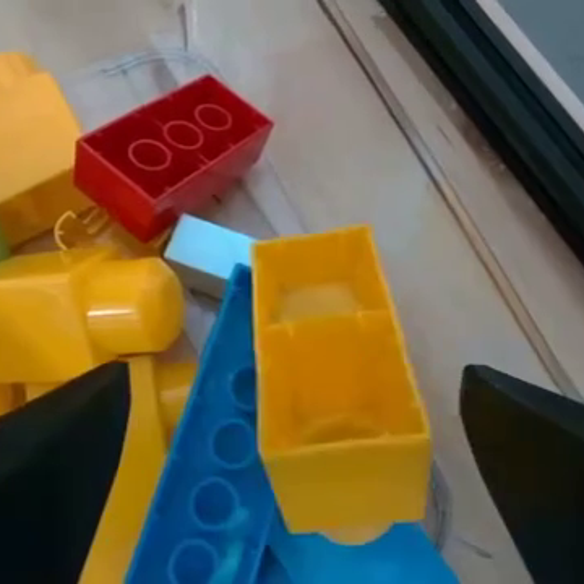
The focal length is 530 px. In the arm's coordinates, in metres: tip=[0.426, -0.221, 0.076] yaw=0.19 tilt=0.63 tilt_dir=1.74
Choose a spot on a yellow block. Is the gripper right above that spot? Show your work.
Yellow block: at (328, 365)
Spot straight below the gripper: (294, 388)
Offset right in the image ~ 0.009 m
Offset up in the image ~ 0.005 m
Image right, in the arm's axes = (cos(yaw), sin(yaw)) = (cos(0.19), sin(0.19)) = (0.982, 0.189)
Image up, in the arm's axes = (-sin(yaw), cos(yaw)) = (-0.189, 0.982)
Move = offset right * image right + offset up * image up = 0.009 * (0.982, 0.189) + 0.005 * (-0.189, 0.982) = (0.008, 0.007) m
Target = tip + move = (0.426, -0.221) + (0.008, 0.007) = (0.434, -0.214) m
Distance to move = sqrt(0.008**2 + 0.007**2) = 0.011 m
Lined up (within 0.02 m)? 0.011 < 0.02, so yes
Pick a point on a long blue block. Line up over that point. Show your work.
Long blue block: at (224, 471)
Spot straight below the gripper: (294, 388)
Offset right in the image ~ -0.016 m
Offset up in the image ~ -0.019 m
Image right, in the arm's axes = (cos(yaw), sin(yaw)) = (cos(0.19), sin(0.19)) = (0.982, 0.189)
Image up, in the arm's axes = (-sin(yaw), cos(yaw)) = (-0.189, 0.982)
Move = offset right * image right + offset up * image up = -0.016 * (0.982, 0.189) + (-0.019) * (-0.189, 0.982) = (-0.012, -0.022) m
Target = tip + move = (0.426, -0.221) + (-0.012, -0.022) = (0.414, -0.243) m
Distance to move = sqrt((-0.012)**2 + (-0.022)**2) = 0.025 m
Already lined up (within 0.02 m)? 0.025 >= 0.02, so no
